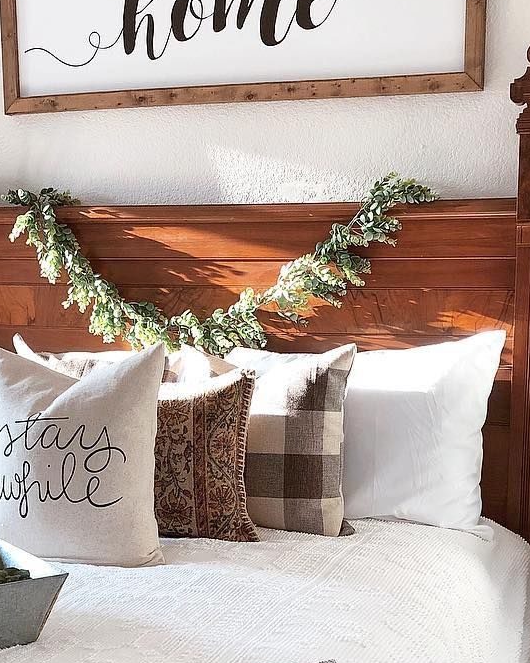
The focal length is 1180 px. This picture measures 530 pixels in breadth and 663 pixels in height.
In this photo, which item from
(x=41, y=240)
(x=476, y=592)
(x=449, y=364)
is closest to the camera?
(x=476, y=592)

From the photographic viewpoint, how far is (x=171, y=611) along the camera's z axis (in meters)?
1.86

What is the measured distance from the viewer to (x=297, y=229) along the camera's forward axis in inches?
112

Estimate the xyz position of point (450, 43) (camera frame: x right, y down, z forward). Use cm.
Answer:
(41, -64, 273)

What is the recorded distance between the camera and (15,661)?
1.62 meters

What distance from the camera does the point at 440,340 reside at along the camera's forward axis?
2.75 metres

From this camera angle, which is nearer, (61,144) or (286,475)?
(286,475)

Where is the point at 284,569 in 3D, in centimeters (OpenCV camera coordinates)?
(4, 44, 214)

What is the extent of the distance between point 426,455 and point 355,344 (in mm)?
364

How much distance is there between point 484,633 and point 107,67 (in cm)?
172

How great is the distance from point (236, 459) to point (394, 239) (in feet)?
2.23

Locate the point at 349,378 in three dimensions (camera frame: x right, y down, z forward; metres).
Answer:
(0.19, 0.10, 2.60)

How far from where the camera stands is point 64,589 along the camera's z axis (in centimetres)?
202

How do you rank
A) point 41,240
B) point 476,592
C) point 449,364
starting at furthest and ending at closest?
point 41,240 > point 449,364 > point 476,592

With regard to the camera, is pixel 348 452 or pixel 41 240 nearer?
pixel 348 452

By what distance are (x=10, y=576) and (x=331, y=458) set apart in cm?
88

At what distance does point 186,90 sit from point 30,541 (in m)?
1.25

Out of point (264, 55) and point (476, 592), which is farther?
point (264, 55)

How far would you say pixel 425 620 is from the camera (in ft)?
6.32

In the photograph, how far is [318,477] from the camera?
2.43 m

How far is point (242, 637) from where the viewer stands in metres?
1.73

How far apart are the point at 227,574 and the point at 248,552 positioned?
18 cm

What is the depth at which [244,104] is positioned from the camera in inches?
116
